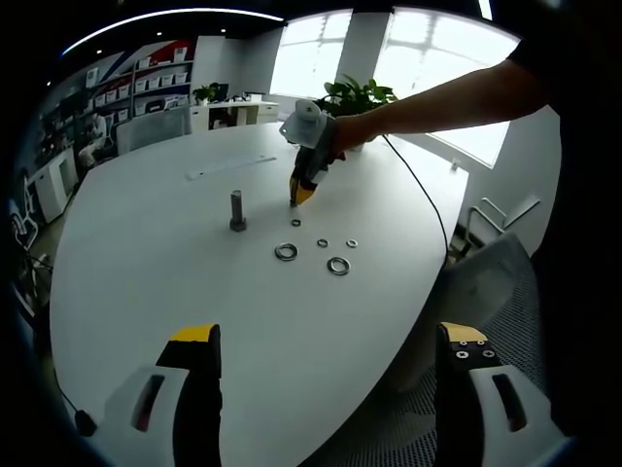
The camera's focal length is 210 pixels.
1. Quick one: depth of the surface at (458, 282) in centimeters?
approx. 29.9cm
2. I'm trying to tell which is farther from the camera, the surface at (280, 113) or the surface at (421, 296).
the surface at (280, 113)
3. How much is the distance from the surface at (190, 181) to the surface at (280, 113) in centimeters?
approx. 360.6cm
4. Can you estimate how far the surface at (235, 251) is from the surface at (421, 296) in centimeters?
approx. 29.3cm
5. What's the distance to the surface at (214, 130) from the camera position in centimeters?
approx. 88.1cm
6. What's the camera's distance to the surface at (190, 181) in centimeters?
approx. 42.8cm
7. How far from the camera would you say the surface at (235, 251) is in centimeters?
approx. 28.9cm
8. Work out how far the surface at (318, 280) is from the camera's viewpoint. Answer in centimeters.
approx. 27.9cm
